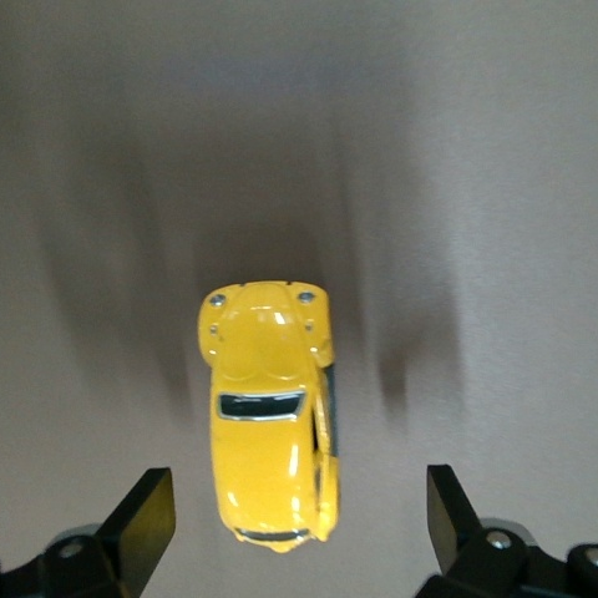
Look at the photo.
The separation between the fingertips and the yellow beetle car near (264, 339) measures 0.05 m.
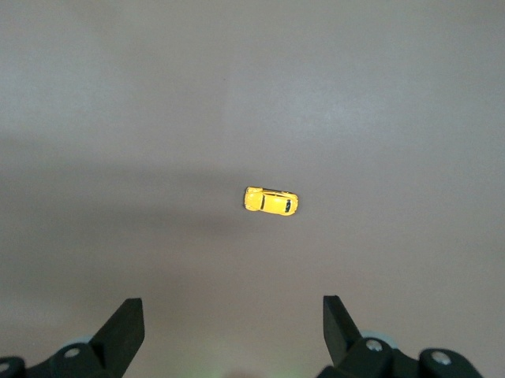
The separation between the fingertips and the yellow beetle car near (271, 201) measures 0.42 m.
